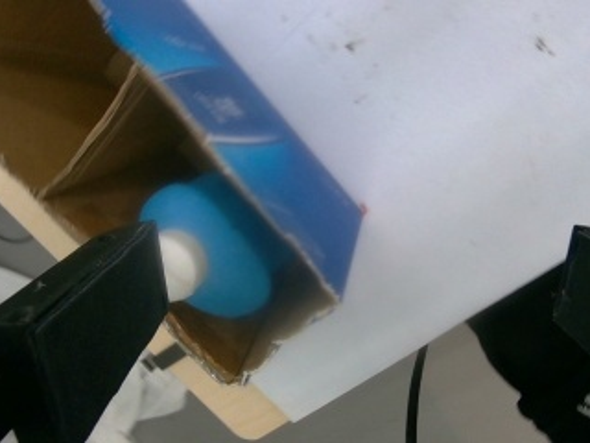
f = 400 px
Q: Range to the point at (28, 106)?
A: about 0.261 metres
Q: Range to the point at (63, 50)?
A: about 0.310 metres
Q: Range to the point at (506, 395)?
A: about 1.051 metres
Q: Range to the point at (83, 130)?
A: about 0.286 metres
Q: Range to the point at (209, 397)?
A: about 0.480 metres
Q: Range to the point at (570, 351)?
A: about 0.442 metres
